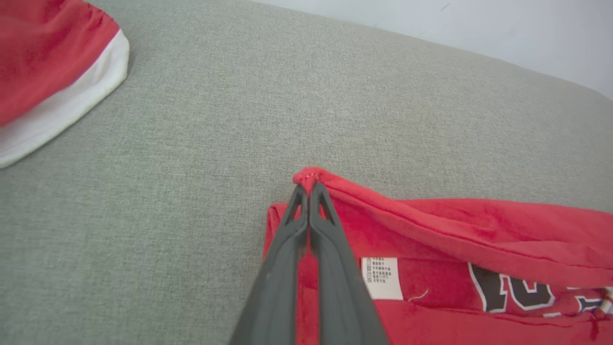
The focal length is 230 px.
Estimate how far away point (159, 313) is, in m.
0.118
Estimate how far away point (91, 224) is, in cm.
12.8
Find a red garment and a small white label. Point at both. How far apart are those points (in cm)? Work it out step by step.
Red garment: at (543, 243), depth ≈ 16.8 cm
Small white label: at (380, 267), depth ≈ 14.4 cm
Gap across the image ≈ 13.5 cm
Depth gap = 16.8 − 14.4 = 2.4 cm
Distance = √(gap across the image² + depth gap²) = √(13.5² + 2.4²) = 13.7 cm
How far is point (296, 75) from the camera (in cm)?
21.6
